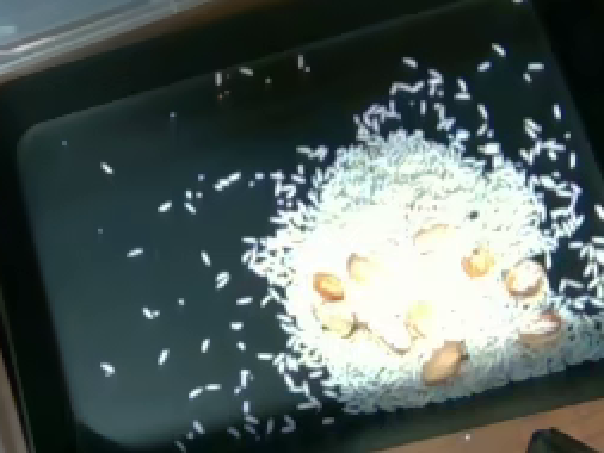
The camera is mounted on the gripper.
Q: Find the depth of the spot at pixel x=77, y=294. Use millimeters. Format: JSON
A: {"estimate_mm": 340}
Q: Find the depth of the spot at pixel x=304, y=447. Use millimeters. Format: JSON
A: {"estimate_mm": 337}
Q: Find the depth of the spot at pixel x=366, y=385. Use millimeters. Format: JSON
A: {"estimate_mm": 343}
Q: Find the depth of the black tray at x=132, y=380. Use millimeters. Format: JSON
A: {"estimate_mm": 337}
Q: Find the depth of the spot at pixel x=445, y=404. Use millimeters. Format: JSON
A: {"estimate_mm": 343}
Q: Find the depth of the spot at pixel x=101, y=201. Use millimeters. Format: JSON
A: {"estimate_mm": 347}
